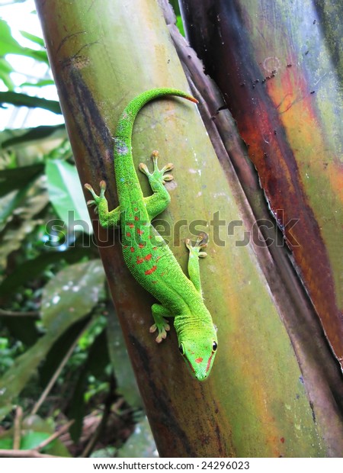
How far from the camera would you say the green gecko located at (155, 249) is? Reply in plain English. Answer: From the viewpoint of this photo, the green gecko located at (155, 249) is 41.1 cm away.
